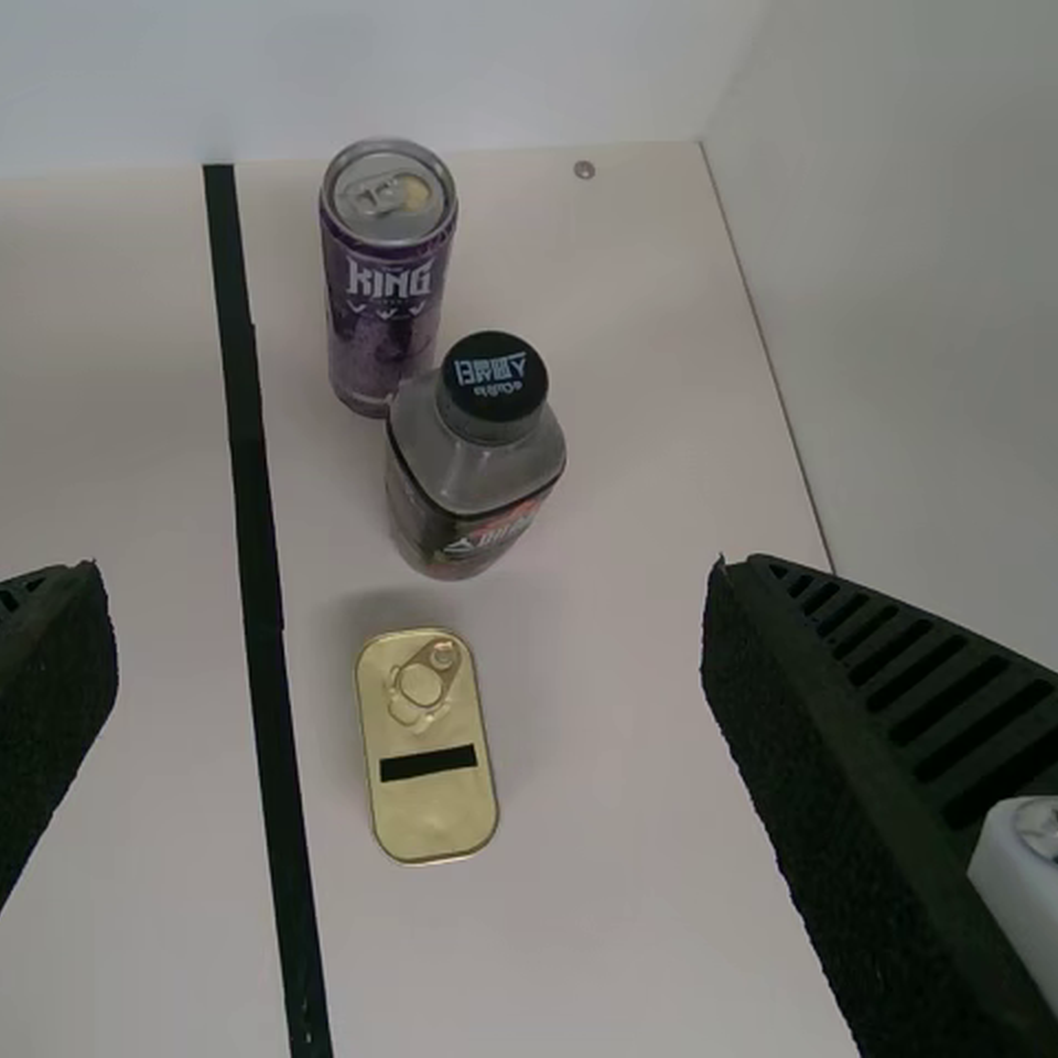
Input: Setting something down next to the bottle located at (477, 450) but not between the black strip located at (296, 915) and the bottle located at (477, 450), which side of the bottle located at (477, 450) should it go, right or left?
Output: Right.
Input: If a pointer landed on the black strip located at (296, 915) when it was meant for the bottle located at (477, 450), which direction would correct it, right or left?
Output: Right.
